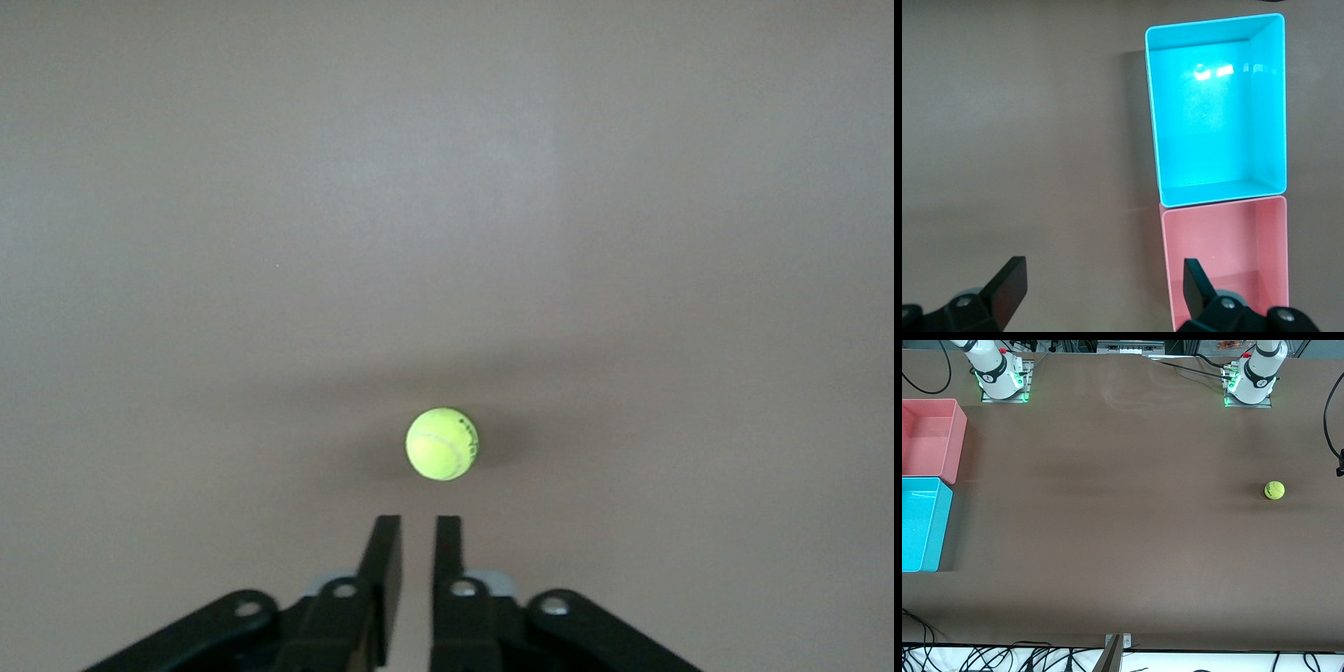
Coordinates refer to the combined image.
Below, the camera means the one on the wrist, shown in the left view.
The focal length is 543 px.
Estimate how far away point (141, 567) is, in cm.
56.9
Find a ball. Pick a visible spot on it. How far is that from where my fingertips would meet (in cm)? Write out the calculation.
Where the fingertips would meet: pixel (417, 547), depth ≈ 16.4 cm
Ball: pixel (443, 446), depth ≈ 48.7 cm
Ahead = object depth − fingertip depth = 48.7 − 16.4 = 32.3 cm
Right of the fingertips ≈ 0.3 cm
Down from the fingertips ≈ 3.1 cm
Total distance = √(ahead² + right² + down²) = √(32.3² + 0.3² + 3.1²) = 32.4 cm
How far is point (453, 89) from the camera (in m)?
0.477
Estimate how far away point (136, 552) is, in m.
0.566
